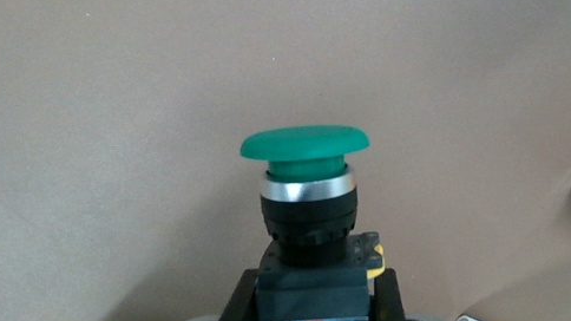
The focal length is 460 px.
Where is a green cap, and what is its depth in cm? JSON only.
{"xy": [304, 154], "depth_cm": 13.5}
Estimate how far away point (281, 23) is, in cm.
32.8
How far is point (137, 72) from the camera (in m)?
0.328
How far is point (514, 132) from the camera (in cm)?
36.0
